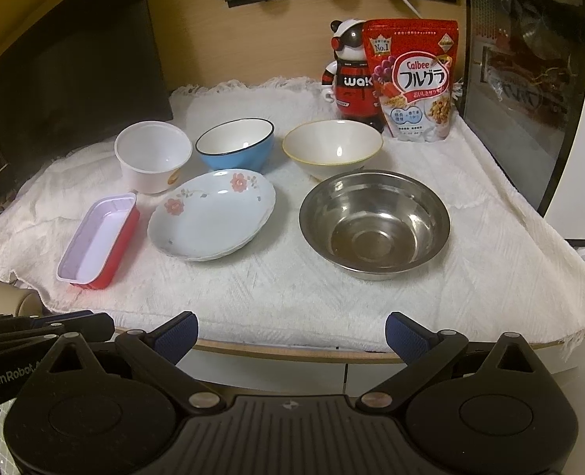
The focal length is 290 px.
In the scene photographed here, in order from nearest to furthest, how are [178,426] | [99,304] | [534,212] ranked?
[178,426] → [534,212] → [99,304]

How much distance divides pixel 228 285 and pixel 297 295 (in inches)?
3.40

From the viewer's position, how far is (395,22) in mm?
391

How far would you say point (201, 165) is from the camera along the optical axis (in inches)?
22.09

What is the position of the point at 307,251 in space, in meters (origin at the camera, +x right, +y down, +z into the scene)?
(0.019, 0.017, 0.372)

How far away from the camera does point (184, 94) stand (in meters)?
0.622

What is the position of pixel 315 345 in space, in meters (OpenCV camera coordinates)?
(0.024, 0.111, 0.286)

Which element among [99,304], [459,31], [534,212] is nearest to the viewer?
[534,212]

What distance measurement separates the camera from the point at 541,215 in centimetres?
28.4

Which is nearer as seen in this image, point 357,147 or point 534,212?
point 534,212

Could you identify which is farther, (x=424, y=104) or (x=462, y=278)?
(x=424, y=104)

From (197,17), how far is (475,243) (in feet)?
2.352

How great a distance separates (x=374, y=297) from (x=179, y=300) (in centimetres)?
23.4

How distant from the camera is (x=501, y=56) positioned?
0.338 metres

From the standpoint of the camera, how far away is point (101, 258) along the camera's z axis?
0.412m

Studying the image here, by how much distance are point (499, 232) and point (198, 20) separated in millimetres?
732

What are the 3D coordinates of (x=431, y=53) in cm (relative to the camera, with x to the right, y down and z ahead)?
(26.8, -35.7, 43.9)

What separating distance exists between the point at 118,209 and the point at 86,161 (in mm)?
287

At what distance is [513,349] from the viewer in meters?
0.065

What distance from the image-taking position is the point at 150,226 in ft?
1.285

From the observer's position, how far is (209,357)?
30.7 cm

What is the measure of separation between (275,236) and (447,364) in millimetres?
338

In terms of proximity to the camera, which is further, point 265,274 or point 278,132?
point 278,132
